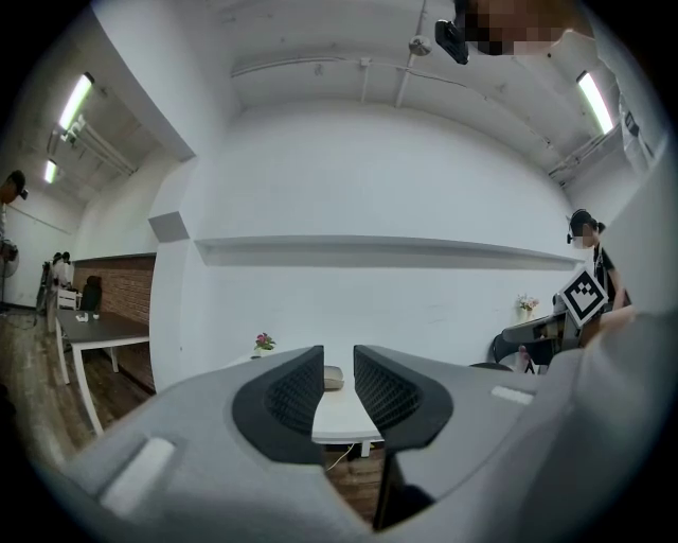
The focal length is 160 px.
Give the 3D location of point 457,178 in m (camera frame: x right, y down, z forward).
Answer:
(0.989, -0.764, 1.058)

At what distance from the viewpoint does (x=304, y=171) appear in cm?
100.3

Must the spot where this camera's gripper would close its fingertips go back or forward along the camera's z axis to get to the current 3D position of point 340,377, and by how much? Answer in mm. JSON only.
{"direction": "forward", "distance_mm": 492}

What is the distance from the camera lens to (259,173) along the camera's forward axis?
0.996 m

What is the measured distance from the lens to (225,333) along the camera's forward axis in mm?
917

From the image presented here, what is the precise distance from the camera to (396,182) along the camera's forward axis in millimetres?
1008

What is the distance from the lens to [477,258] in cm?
110.7

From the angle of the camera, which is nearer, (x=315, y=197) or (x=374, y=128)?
(x=315, y=197)

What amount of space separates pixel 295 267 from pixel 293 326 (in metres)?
0.377

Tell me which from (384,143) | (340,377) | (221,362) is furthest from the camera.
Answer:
(384,143)

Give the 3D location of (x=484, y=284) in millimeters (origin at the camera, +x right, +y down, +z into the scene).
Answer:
(1214, 129, 1063)

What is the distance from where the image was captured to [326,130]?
43.55 inches

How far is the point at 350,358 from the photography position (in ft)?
2.970

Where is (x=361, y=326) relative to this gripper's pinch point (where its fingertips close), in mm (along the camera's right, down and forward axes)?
(133, 305, 860)

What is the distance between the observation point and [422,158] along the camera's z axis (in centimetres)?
107.8

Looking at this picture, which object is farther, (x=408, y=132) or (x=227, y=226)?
(x=408, y=132)

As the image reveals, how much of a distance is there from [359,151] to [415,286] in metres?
1.097

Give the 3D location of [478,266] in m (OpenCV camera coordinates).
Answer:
(1.162, -0.022, 1.092)

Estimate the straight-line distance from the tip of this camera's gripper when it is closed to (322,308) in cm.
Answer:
90.3

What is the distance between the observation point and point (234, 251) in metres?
1.039

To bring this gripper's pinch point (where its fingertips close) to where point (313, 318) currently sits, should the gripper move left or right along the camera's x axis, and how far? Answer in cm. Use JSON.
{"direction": "left", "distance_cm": 17.4}

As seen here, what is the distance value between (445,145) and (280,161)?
1.523 m

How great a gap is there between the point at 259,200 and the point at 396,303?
113.9 cm

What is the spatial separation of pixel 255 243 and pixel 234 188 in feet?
1.494

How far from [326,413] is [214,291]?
1.072m

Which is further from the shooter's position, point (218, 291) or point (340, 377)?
point (218, 291)

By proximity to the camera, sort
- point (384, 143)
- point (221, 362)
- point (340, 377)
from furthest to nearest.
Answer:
1. point (384, 143)
2. point (221, 362)
3. point (340, 377)
